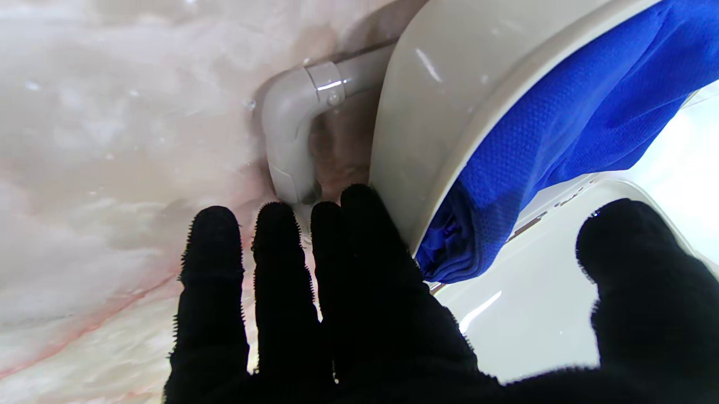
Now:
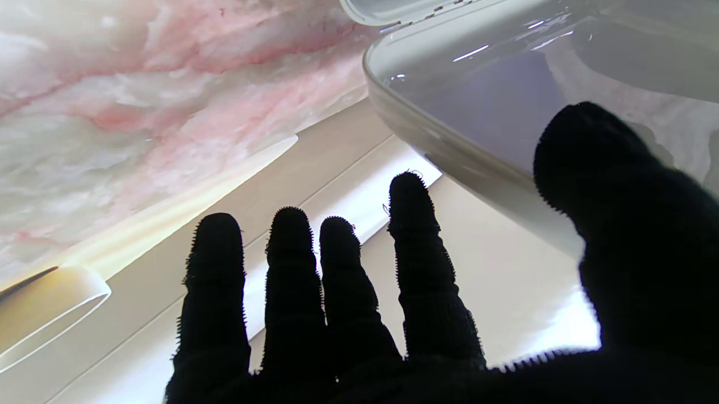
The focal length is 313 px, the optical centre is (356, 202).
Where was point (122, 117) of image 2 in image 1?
hidden
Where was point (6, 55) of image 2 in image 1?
[121, 265]
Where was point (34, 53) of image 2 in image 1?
[145, 257]
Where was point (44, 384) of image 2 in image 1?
out of view
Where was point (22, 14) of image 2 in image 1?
[137, 232]
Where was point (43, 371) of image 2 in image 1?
out of view
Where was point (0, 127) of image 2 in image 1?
[113, 319]
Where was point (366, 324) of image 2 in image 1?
on the gripper
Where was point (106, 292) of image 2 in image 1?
out of view
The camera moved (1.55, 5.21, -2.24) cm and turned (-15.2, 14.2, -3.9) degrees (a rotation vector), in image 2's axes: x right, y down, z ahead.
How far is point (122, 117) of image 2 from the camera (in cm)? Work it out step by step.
Match in image 1: hidden, so can't triangulate
Depth by eye ≈ 20.7 cm
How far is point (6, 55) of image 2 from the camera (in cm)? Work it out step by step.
Match in image 1: (121, 265)
Lens distortion: too large to triangulate
Depth by eye ≈ 13.7 cm
